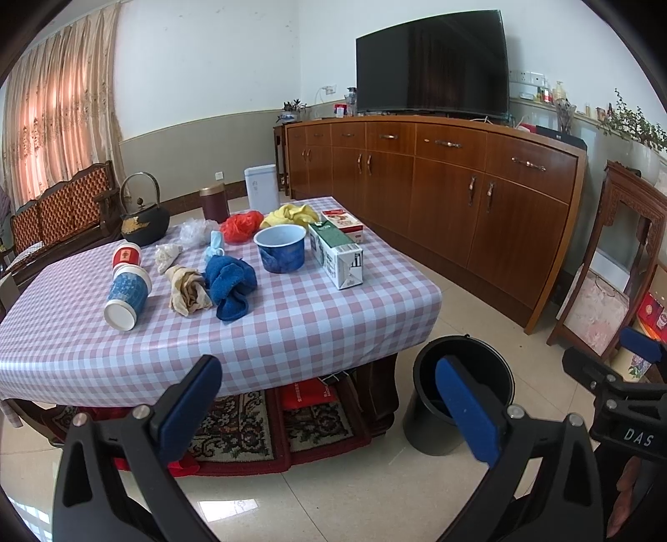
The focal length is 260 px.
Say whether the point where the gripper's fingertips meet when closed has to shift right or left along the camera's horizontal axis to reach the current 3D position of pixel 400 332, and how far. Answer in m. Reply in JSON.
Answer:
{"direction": "right", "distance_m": 0.103}

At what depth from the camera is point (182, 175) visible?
2.216m

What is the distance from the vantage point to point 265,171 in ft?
1.917

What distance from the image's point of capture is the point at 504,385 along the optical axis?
0.427 metres

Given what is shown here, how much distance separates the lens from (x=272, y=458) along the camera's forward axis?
44.1 centimetres

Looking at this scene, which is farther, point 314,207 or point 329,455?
point 314,207

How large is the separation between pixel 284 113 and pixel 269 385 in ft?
9.006

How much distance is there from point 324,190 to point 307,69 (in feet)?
5.393

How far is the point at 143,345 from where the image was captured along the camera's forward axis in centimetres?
25.5

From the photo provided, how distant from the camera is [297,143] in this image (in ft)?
6.530

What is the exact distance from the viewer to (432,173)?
1.019 m

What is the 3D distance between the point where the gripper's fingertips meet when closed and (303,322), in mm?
167

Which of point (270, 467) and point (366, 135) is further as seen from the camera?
point (366, 135)

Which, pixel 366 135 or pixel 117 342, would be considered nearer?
pixel 117 342

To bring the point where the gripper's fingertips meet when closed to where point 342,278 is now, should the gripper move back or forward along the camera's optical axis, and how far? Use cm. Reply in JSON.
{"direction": "forward", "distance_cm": 20.4}

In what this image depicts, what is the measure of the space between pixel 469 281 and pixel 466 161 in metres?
0.541

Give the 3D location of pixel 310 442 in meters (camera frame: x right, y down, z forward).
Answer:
(-0.034, 0.347, 0.479)

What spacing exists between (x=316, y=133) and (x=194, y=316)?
1838mm

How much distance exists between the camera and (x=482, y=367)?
20.19 inches

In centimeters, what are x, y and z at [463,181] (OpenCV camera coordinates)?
(58.0, -43.1, 89.8)

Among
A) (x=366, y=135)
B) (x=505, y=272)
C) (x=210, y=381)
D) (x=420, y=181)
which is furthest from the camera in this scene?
(x=366, y=135)

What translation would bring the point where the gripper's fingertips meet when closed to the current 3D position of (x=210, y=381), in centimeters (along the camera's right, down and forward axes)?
(-5.0, 0.7, -3.4)

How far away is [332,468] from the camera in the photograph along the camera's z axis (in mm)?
500

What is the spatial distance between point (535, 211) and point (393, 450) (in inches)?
35.92

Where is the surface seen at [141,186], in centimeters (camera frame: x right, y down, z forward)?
(-194.4, -102.3, 201.1)

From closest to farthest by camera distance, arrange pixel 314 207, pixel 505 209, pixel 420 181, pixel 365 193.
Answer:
pixel 314 207, pixel 505 209, pixel 420 181, pixel 365 193

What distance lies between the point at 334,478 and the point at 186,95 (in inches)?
121.21
